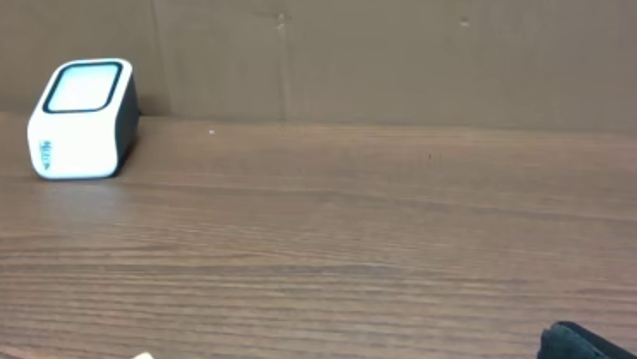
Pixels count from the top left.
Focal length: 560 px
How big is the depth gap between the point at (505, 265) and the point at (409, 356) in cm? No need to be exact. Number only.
7
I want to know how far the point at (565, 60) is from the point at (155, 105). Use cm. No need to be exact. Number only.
47
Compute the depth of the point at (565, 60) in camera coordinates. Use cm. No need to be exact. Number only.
57
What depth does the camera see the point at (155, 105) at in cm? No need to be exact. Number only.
69
